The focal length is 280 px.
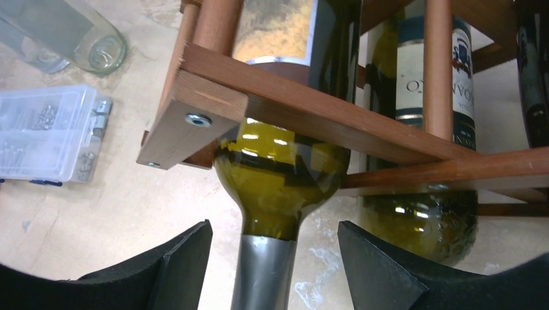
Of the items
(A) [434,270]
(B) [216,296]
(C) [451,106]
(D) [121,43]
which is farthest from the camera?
(D) [121,43]

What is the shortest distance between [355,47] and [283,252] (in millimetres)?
113

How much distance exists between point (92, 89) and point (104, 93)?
4.7 cm

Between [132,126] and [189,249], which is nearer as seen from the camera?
[189,249]

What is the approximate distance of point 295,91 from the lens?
86 mm

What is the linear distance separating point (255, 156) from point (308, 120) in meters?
0.044

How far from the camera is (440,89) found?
128 mm

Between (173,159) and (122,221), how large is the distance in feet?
0.879

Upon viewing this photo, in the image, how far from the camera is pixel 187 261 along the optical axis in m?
0.104

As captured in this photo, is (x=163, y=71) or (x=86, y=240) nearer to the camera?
(x=86, y=240)

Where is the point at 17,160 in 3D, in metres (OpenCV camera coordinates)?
(-0.350, 0.007, 0.388)

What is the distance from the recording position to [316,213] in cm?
28.8

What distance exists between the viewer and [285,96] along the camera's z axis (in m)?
0.085

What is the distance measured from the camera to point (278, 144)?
0.425ft

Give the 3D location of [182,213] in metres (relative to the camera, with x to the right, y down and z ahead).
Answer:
(-0.109, 0.070, 0.336)

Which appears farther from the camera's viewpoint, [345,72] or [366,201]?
[366,201]

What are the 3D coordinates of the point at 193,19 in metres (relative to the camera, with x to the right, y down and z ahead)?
(-0.055, -0.093, 0.194)

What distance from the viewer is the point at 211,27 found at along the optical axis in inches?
3.38

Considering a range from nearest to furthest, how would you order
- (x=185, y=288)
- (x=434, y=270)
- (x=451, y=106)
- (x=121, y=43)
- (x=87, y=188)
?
(x=434, y=270) < (x=185, y=288) < (x=451, y=106) < (x=87, y=188) < (x=121, y=43)

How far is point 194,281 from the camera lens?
0.114 m

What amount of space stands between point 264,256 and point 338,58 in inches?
3.94

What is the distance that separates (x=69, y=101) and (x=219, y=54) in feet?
1.366

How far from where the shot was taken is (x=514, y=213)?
172 mm
